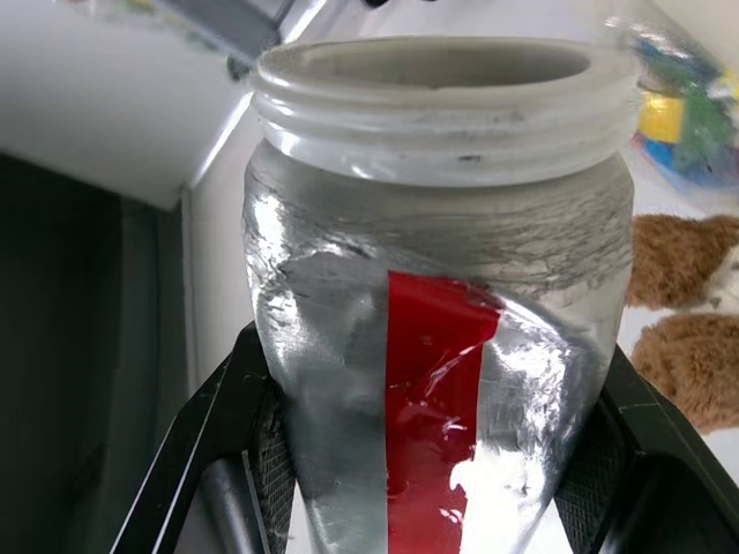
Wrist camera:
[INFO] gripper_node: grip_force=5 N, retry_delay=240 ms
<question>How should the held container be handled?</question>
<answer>Keep it upright and grip it gently.</answer>
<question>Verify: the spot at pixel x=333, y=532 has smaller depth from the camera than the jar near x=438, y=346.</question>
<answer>No.</answer>
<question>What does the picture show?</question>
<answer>A black gripper holds an open container wrapped in silver and red tape, with fuzzy brown objects and a clear bag of colourful pieces behind it.</answer>
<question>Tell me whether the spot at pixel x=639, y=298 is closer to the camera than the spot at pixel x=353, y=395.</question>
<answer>No.</answer>
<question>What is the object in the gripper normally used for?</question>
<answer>It is normally used for storing things inside, such as food or small items.</answer>
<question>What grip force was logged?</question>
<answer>5 N</answer>
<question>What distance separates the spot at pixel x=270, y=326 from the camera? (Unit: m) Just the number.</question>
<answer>0.062</answer>
